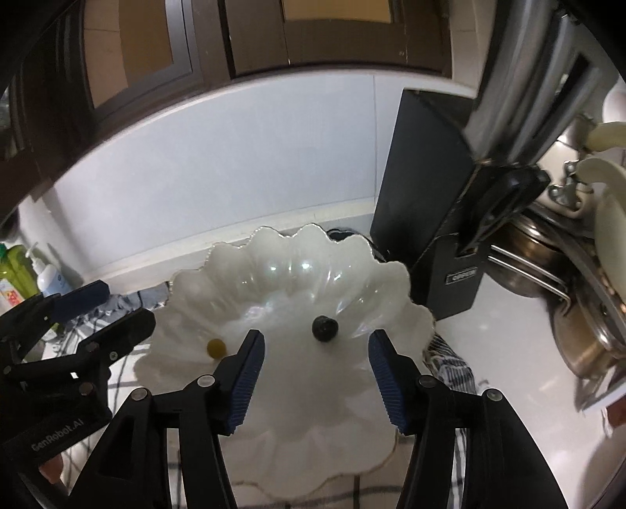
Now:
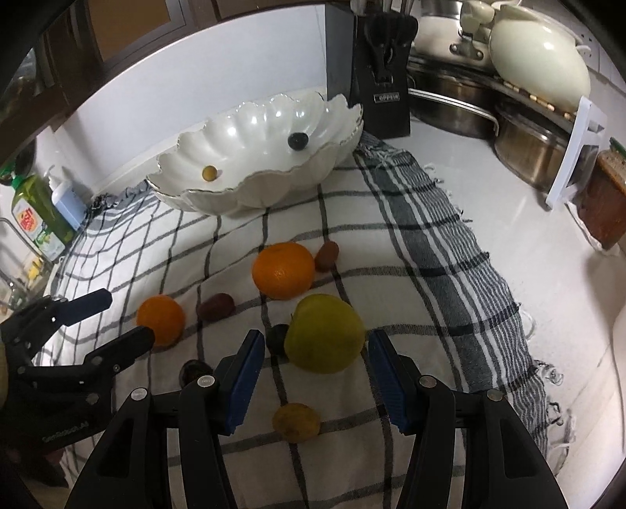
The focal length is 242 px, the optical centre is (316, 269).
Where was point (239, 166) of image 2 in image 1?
hidden
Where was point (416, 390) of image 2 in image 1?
on the gripper
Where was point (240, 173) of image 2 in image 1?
hidden
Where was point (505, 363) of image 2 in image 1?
out of view
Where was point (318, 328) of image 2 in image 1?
out of view
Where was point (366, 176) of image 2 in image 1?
hidden
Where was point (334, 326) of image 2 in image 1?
out of view
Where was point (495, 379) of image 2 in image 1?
out of view
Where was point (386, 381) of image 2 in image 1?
on the gripper
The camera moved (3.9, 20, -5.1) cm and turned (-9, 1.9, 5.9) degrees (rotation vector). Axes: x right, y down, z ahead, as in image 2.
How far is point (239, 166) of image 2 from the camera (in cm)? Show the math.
Match in image 1: hidden, so can't triangulate
Depth by eye ≈ 31.5 cm
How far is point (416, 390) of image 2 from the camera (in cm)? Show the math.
Match in image 1: it moves with the camera, so can't triangulate
Depth by eye ≈ 7.1 cm
